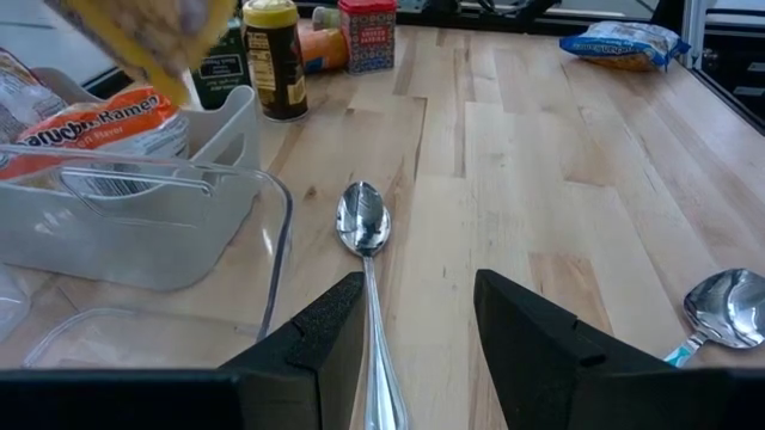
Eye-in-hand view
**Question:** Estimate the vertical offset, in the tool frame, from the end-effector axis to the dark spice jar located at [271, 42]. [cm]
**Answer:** 8.7 up

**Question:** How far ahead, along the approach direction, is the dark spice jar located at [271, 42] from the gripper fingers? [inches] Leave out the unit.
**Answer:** 11.6

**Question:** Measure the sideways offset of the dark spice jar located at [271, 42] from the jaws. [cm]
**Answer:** 11.7 left

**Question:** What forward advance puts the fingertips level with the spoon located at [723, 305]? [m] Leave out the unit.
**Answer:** 0.100

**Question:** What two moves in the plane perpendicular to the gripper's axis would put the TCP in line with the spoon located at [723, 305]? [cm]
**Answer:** 18.9 right / 7.0 down

